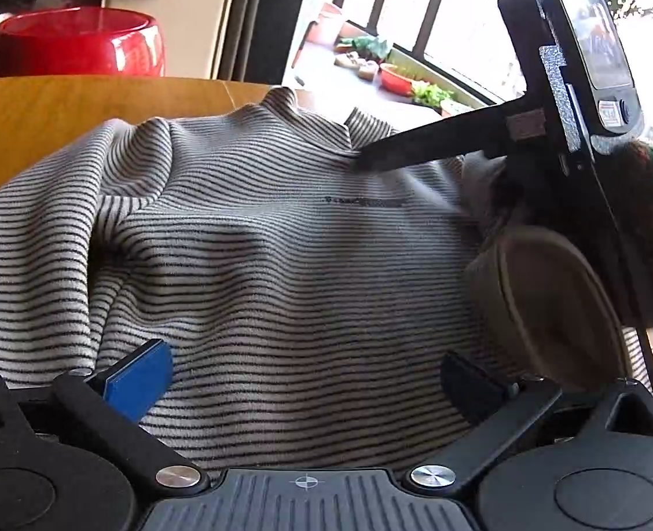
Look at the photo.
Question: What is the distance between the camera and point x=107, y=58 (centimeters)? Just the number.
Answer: 39.9

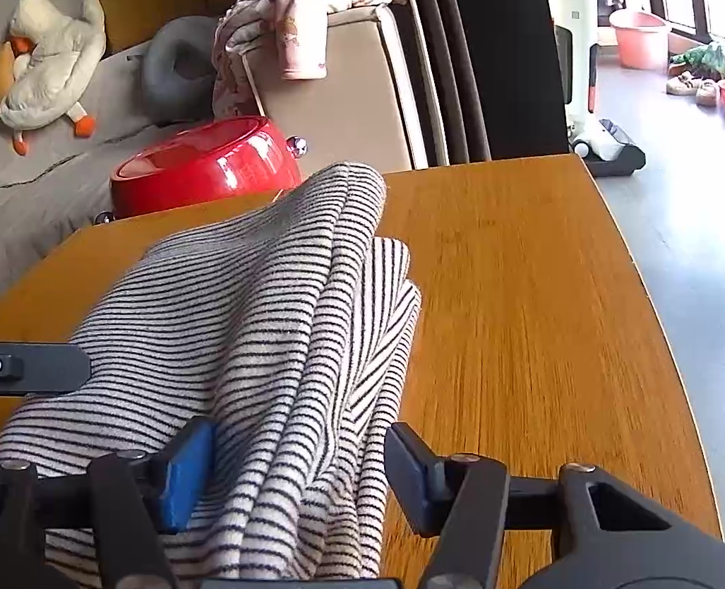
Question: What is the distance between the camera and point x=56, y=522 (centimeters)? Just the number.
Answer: 7.4

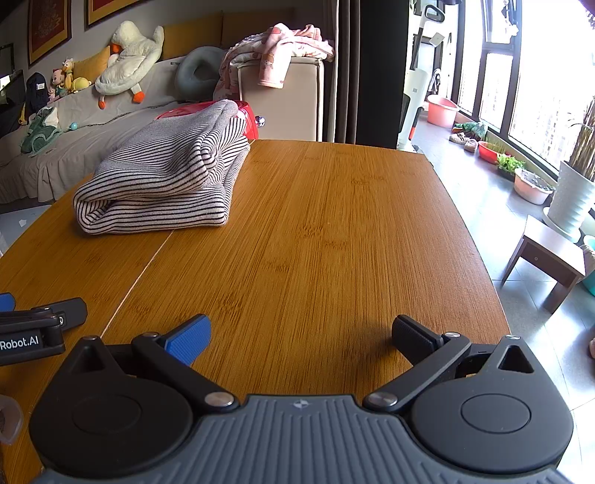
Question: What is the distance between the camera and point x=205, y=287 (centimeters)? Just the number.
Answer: 18.1

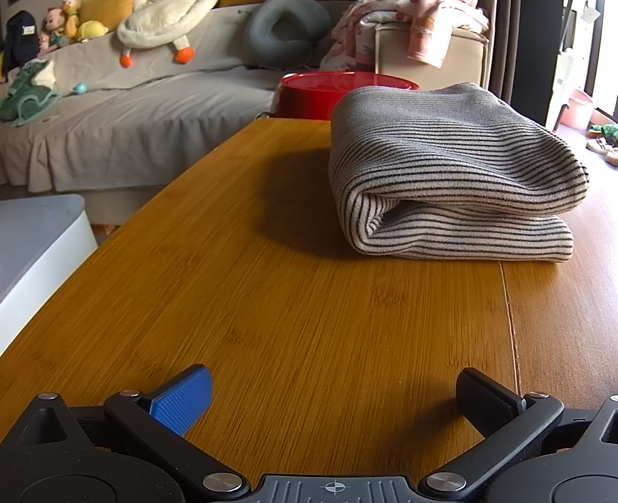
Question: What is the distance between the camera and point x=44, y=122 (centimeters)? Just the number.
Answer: 111.1

